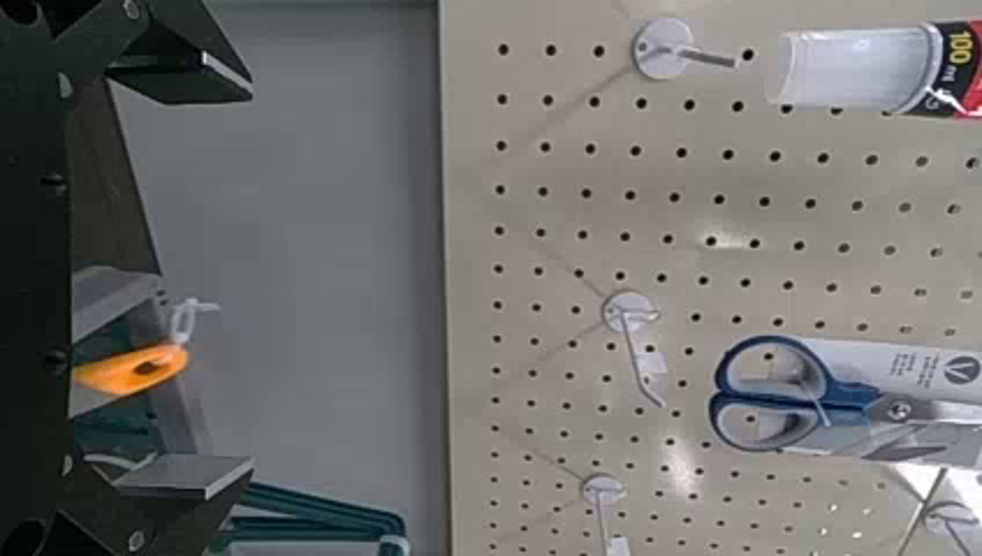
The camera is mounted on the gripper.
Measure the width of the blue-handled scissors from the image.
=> Probably around 0.09 m.
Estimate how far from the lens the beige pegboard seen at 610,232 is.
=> Around 0.34 m.
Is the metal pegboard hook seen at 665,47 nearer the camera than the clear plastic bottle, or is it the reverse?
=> The clear plastic bottle, by the look of it.
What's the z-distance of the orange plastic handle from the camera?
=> Estimated at 0.23 m.
